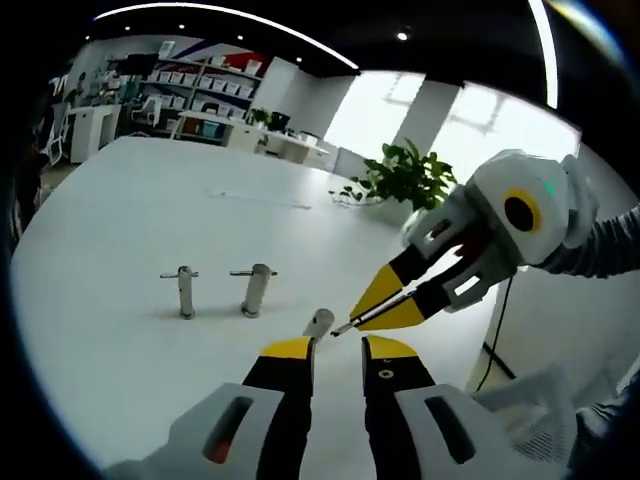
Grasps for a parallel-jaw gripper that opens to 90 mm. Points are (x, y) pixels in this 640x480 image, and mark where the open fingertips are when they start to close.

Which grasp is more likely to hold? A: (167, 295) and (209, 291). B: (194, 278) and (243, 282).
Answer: A

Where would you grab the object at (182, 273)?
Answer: [[175, 274], [202, 313]]

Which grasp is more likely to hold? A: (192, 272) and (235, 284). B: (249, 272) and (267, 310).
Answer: B

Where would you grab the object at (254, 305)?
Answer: [[216, 293], [285, 287]]

